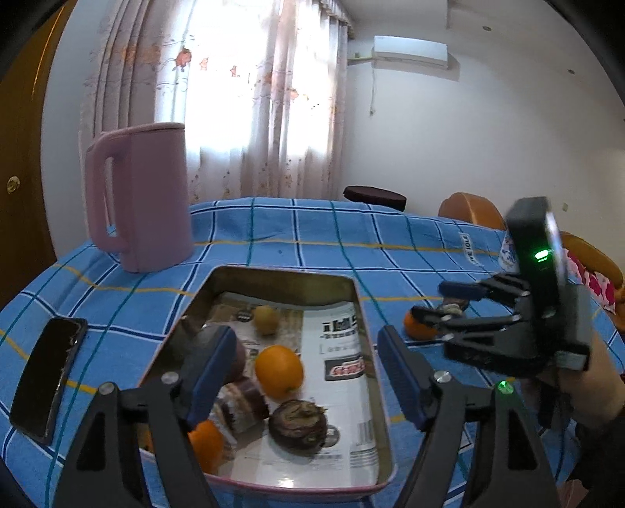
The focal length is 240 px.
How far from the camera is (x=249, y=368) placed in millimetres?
184

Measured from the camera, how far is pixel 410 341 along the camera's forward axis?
22.3 cm

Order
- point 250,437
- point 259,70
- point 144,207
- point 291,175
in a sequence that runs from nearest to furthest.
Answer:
1. point 250,437
2. point 144,207
3. point 259,70
4. point 291,175

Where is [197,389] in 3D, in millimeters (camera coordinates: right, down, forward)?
(-38, 43, 70)

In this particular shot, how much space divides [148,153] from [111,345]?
239 millimetres

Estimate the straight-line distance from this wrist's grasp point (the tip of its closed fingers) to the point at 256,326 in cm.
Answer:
10.6

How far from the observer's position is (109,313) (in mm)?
204

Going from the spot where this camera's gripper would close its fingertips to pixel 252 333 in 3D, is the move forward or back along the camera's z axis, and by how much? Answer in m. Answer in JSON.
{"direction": "forward", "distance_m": 0.091}

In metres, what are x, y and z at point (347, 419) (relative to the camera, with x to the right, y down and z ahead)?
(0.030, 0.111, 0.147)

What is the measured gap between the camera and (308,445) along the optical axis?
0.116 metres

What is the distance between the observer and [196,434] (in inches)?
3.85

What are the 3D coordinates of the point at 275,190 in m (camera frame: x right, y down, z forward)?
(-0.203, -0.518, 1.552)

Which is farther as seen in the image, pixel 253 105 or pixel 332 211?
pixel 253 105

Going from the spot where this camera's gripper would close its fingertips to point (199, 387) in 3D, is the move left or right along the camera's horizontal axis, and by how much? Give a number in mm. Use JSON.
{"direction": "left", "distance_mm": 37}

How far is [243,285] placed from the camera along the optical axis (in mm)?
254

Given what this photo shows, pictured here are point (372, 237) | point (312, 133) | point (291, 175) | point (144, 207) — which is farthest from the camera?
point (312, 133)

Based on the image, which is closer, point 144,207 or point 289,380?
point 289,380

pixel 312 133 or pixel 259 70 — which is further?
pixel 312 133

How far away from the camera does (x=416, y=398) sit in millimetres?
70

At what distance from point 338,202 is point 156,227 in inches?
13.44

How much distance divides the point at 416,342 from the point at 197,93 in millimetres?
1198

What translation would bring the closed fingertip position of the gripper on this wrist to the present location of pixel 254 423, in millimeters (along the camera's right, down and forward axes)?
(-32, 63, -5)

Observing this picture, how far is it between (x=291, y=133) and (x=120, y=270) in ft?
5.343

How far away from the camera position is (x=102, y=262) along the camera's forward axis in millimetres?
280

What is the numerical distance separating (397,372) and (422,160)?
102.79 inches

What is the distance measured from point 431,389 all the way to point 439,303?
25.4 centimetres

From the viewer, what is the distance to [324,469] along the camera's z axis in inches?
4.39
